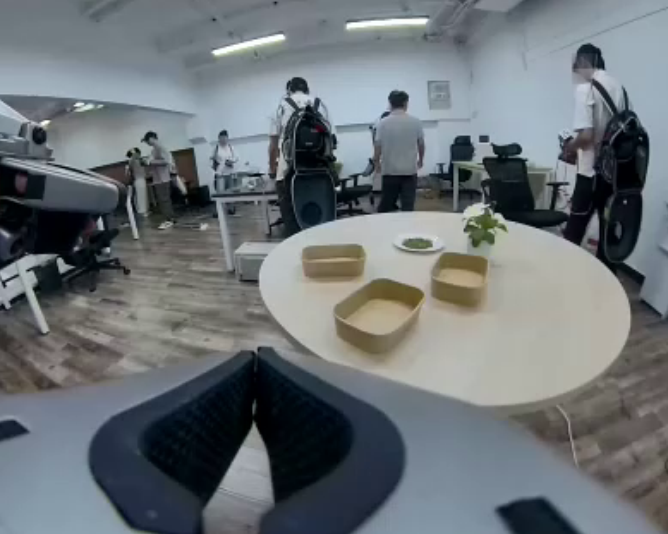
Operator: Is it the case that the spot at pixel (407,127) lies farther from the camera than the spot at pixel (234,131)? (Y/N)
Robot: N
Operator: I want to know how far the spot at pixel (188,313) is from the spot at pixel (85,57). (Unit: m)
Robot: 3.69 metres
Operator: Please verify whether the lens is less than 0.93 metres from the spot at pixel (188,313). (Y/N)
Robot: N
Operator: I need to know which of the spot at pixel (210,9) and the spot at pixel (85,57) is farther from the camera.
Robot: the spot at pixel (210,9)
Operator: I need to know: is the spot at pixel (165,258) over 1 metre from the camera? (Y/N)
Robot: Y
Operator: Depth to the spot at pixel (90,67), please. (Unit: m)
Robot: 1.79 metres
